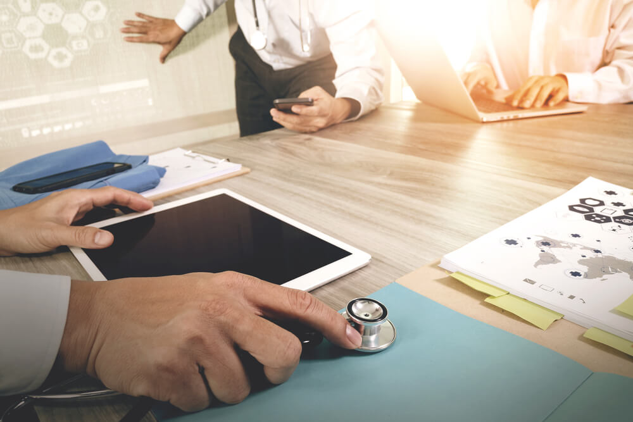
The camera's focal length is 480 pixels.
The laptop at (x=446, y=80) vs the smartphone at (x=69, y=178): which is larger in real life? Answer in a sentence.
Physically, out of the laptop at (x=446, y=80) and the smartphone at (x=69, y=178), the larger is the laptop.

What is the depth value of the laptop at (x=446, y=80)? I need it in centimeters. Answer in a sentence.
From the lens, the laptop at (x=446, y=80) is about 72.0 cm away.

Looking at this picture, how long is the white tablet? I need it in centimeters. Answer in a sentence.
At full length, the white tablet measures close to 24.9 cm.

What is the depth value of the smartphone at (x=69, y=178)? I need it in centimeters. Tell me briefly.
The smartphone at (x=69, y=178) is at a depth of 52.7 cm.

